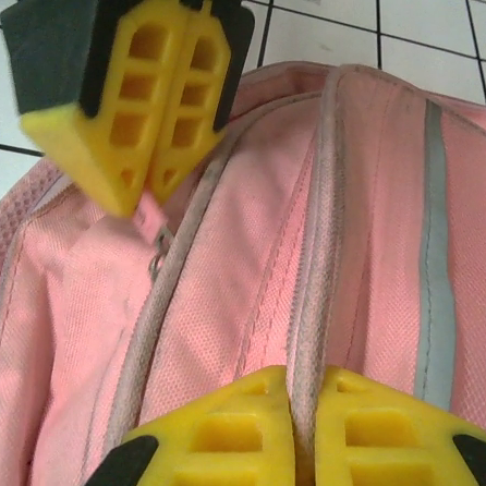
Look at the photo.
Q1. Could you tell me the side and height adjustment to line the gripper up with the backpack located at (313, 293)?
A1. right by 0.1 inches / up by 0.9 inches

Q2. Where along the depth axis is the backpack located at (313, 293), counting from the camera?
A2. roughly 3.5 inches

